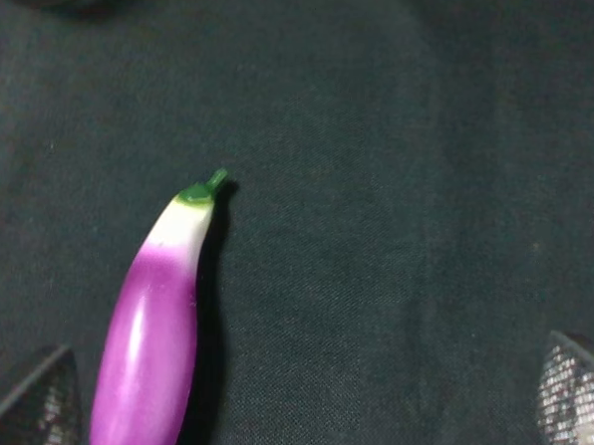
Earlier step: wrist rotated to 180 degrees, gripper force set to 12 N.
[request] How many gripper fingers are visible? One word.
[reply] Two
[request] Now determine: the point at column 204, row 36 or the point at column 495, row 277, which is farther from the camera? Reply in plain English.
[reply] Of the point at column 204, row 36 and the point at column 495, row 277, the one sitting further away is the point at column 204, row 36.
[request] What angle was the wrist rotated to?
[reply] 180 degrees
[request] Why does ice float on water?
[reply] Ice floats because it is less dense than liquid water.
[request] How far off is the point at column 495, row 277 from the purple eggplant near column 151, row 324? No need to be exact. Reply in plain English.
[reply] The direct distance between the purple eggplant near column 151, row 324 and the point at column 495, row 277 works out to 0.22 m.
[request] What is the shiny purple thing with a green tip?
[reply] An eggplant, likely a toy
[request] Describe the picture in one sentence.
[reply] A glossy purple and white eggplant with a green stem lies on a dark cloth, with gripper fingers at the lower corners.
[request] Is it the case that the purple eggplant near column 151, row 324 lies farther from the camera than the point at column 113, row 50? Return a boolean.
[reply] False
